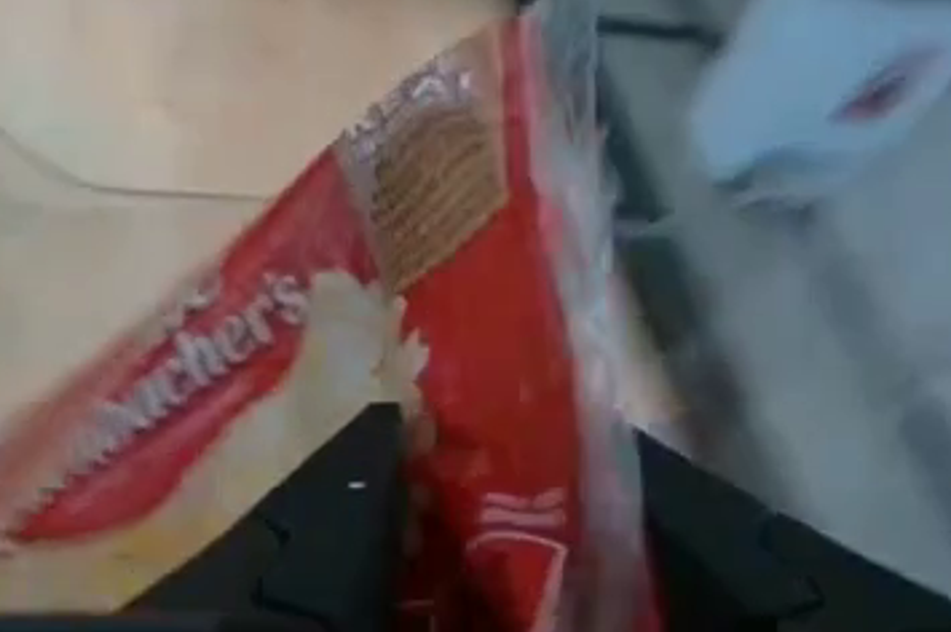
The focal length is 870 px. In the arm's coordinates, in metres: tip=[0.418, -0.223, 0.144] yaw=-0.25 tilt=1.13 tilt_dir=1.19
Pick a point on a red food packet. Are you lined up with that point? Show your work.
Red food packet: at (411, 287)
Spot straight below the gripper: (479, 438)
Gap right in the picture ≈ -0.014 m
Gap up in the picture ≈ 0.006 m
Picture right, in the arm's axes = (cos(yaw), sin(yaw)) = (cos(-0.25), sin(-0.25)) = (0.969, -0.247)
Picture up, in the arm's axes = (-sin(yaw), cos(yaw)) = (0.247, 0.969)
Move = gap right × picture right + gap up × picture up = -0.014 × (0.969, -0.247) + 0.006 × (0.247, 0.969) = (-0.012, 0.009) m
New position = tip + move = (0.418, -0.223) + (-0.012, 0.009) = (0.406, -0.214) m
Length of the move = √((-0.012)² + 0.009²) = 0.015 m
Lined up (within 0.02 m)? 0.015 < 0.02, so yes
